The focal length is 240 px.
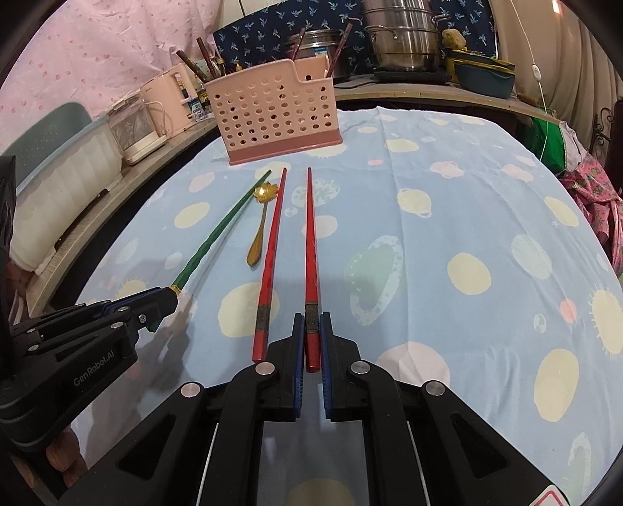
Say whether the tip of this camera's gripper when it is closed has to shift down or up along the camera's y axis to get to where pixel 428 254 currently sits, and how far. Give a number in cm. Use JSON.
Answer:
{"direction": "up", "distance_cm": 4.2}

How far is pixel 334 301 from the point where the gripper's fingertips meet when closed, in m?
0.030

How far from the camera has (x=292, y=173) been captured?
11.21 inches

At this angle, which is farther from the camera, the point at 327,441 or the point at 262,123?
the point at 262,123

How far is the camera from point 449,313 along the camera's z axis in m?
0.129

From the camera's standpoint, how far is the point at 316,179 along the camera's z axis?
26.2 cm

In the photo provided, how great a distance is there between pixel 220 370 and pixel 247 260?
0.091m

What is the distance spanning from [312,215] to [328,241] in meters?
0.036

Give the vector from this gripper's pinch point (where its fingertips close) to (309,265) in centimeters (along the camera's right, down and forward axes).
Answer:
(-0.3, -3.4, 3.4)

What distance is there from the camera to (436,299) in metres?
0.137

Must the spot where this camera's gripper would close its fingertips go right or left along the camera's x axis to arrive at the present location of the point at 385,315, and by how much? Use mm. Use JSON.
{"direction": "right", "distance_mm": 43}

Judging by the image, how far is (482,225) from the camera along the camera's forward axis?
168 mm

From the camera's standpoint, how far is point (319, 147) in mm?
329

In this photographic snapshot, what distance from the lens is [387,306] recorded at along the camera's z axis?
0.470 feet

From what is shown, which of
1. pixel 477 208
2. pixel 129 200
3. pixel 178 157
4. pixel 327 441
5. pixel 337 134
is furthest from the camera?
pixel 178 157

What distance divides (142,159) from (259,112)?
1.606 feet

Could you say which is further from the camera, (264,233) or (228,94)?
(228,94)

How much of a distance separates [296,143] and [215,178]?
0.432 feet

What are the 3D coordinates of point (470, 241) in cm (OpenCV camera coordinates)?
(12.4, -1.6, 16.0)

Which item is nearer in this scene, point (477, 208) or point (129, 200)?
point (477, 208)

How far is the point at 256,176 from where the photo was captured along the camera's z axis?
11.80 inches

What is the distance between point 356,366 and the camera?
73 millimetres

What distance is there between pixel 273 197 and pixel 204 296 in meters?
0.129

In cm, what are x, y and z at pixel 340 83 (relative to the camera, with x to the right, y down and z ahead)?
(11.0, -72.9, 78.5)

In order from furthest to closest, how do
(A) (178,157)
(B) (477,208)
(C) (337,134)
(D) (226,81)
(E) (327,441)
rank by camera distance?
(A) (178,157) → (C) (337,134) → (D) (226,81) → (B) (477,208) → (E) (327,441)

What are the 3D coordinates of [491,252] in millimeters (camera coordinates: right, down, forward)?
(137, -7, 149)

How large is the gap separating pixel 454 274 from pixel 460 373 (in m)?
0.069
